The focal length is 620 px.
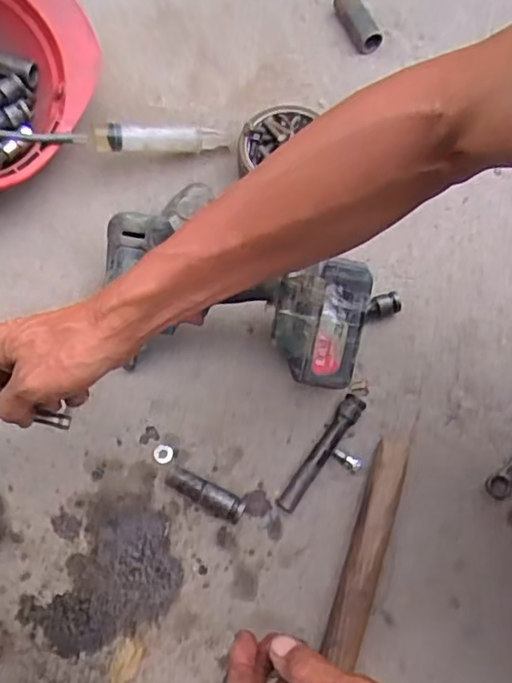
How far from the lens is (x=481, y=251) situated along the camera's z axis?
66.6 cm

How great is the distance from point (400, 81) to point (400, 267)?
0.321m

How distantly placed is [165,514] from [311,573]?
0.146 m

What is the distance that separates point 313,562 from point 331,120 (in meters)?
0.382

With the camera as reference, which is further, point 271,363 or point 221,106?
point 221,106

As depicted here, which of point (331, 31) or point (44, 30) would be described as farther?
point (331, 31)

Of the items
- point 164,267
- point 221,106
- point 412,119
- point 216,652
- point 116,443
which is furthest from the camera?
point 221,106

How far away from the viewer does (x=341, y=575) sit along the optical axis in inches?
21.40

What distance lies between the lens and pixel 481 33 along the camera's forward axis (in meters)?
0.857

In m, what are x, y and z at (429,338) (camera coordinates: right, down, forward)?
(0.180, -0.003, 0.646)

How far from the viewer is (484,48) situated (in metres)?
0.361

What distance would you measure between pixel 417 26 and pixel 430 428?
50.6 cm

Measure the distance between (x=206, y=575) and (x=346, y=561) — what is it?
128 millimetres

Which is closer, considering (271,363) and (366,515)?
(366,515)

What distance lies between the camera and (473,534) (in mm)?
573

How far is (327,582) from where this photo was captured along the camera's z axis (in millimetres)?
557

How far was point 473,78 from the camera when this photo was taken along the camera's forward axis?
0.349 meters

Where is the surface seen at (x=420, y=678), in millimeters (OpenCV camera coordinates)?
(142, 292, 525)

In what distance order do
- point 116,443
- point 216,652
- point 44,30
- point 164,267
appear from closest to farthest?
point 164,267, point 216,652, point 116,443, point 44,30

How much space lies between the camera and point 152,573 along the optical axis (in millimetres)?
555

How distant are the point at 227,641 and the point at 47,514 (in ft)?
0.664

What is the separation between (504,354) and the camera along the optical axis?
2.112 ft

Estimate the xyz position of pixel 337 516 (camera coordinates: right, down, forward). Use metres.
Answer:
(0.076, 0.164, 0.575)
